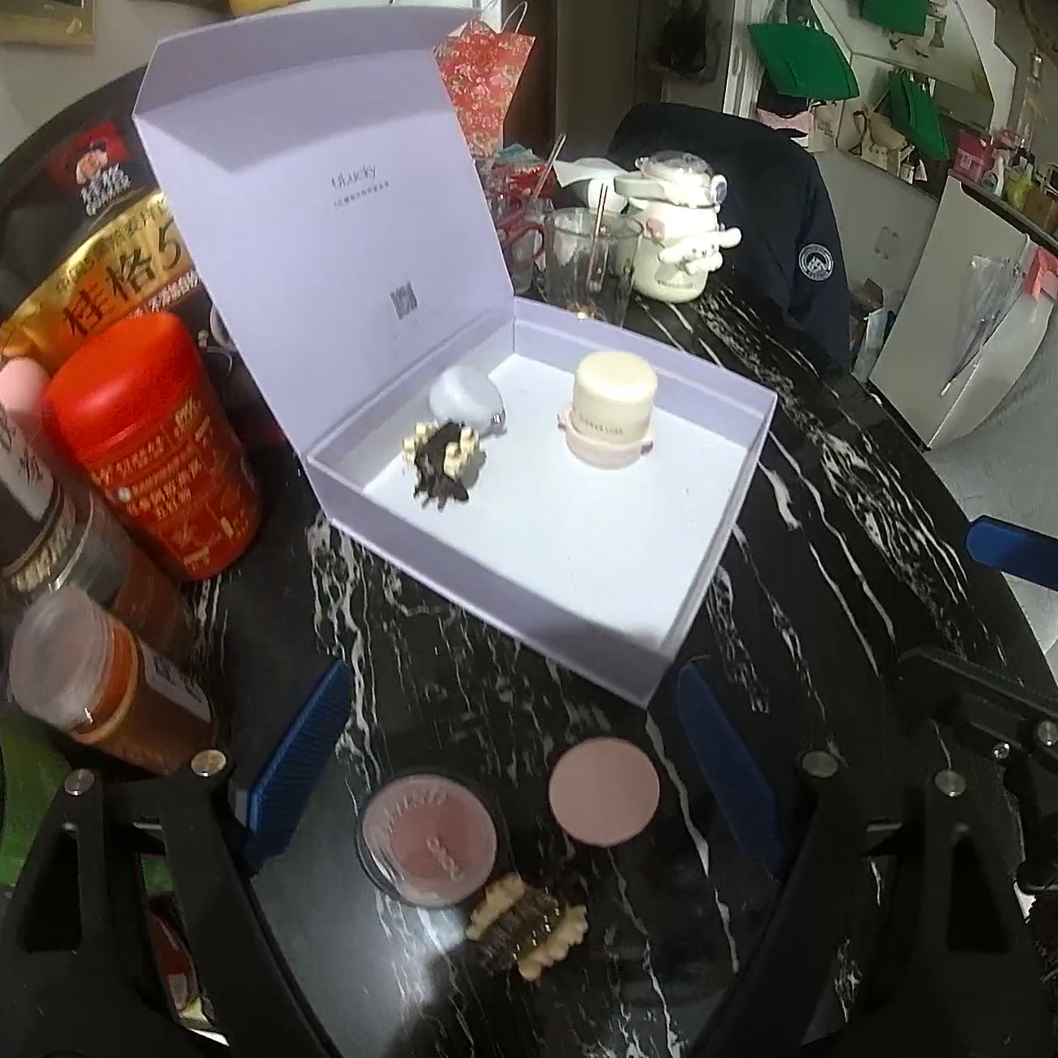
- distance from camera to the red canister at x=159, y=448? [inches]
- 8.1 inches or so.
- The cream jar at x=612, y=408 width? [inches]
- I'd estimate 2.2 inches.
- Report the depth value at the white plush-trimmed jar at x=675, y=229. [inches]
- Close to 16.3 inches.
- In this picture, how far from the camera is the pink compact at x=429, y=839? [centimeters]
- Somewhere near 16.8 centimeters.
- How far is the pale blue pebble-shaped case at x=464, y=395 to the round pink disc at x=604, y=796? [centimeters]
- Roughly 24.9 centimeters in a straight line.
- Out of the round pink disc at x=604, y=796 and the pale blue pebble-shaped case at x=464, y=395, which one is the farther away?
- The farther one is the pale blue pebble-shaped case.
